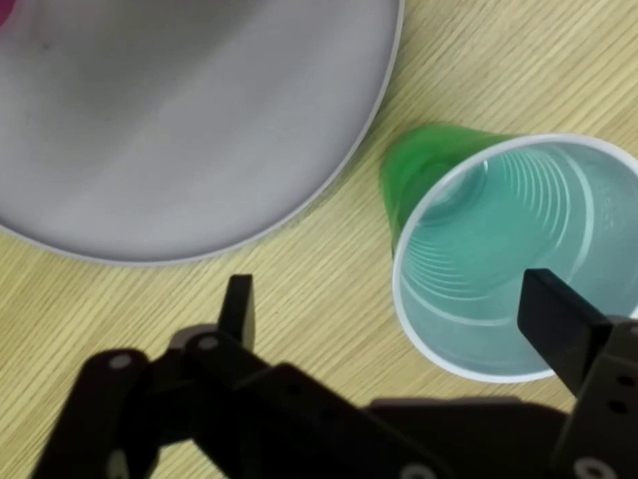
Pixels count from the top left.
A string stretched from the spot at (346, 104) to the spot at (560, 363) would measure 6.5 inches.
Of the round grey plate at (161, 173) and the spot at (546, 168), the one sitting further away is the round grey plate at (161, 173).
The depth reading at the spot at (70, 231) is 10.9 inches.
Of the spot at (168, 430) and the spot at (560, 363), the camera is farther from the spot at (560, 363).
